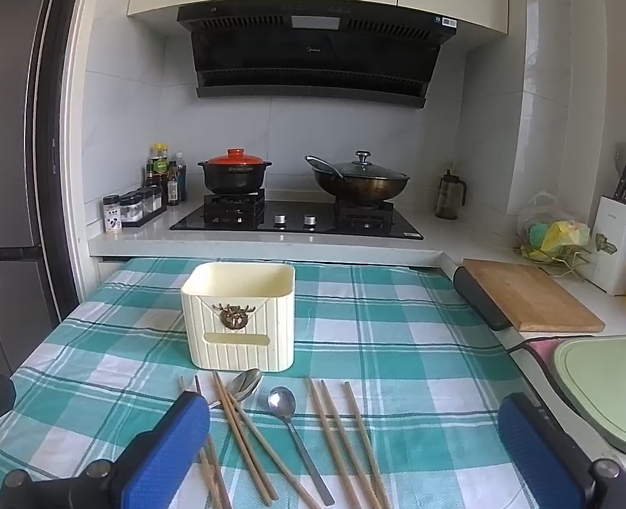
### Determine whether the wooden chopsticks near (346, 444) or the wok near (358, 178) is closer to the camera. Tell me briefly.
The wooden chopsticks is in front.

### The cream utensil holder near (239, 318) — depth? In centimetres, please. Tell me briefly.
Approximately 46.5 cm.

### Let me know whether the teal checked cloth near (415, 340) is farther from the camera than 40 cm.
Yes.

### Does the wooden cutting board near (529, 295) appear closer to the camera than the smaller spoon near (283, 403) in this picture?
No.

### Give me the depth of the stove near (296, 221). In centimetres, please. Tell me briefly.
The camera is 109.0 cm from the stove near (296, 221).

### Based on this photo, what's the distance between the wooden chopsticks near (346, 444) and the smaller spoon near (283, 403)? In centimetres, please. Tell me briefly.
Straight line: 9.8 cm.

